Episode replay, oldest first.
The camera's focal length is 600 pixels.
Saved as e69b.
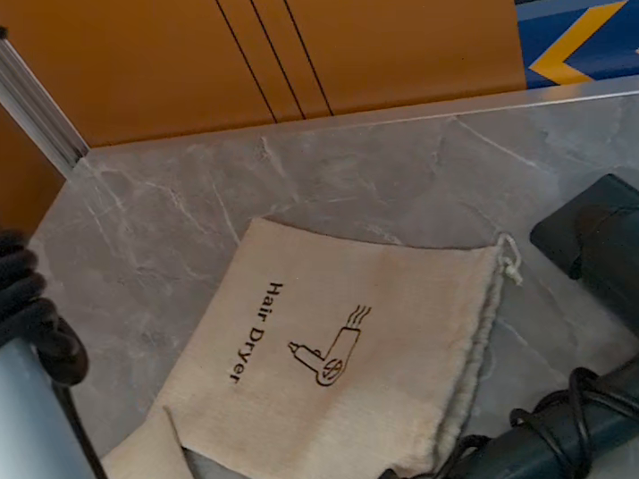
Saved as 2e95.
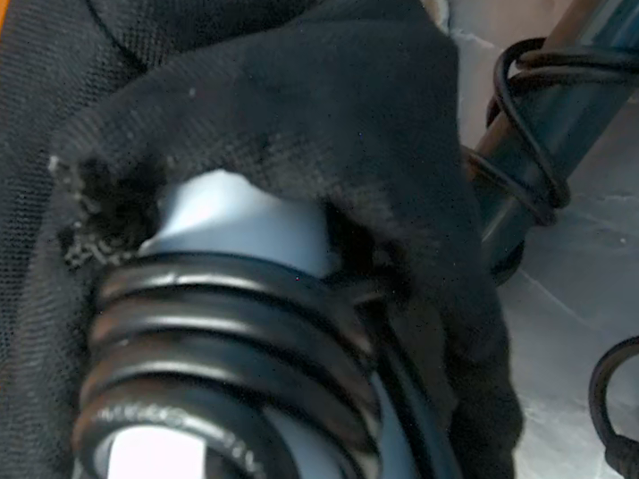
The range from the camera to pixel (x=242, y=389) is 69 mm.
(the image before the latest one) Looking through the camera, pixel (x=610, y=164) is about 501 mm away.
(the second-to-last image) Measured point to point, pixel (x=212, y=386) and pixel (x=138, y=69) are 400 mm apart.
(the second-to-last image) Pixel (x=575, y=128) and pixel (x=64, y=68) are 595 mm apart.
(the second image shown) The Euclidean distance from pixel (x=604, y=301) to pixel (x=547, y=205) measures 39 mm.
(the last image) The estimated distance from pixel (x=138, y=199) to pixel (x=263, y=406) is 30 mm.
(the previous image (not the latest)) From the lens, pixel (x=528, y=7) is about 550 mm away.
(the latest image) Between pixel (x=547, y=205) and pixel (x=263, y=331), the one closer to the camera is pixel (x=263, y=331).
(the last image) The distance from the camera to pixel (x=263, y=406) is 70 mm.
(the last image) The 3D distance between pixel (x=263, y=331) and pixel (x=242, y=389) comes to 7 mm.
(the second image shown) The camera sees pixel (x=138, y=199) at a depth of 78 mm.
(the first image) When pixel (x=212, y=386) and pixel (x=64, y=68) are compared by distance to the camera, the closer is pixel (x=212, y=386).
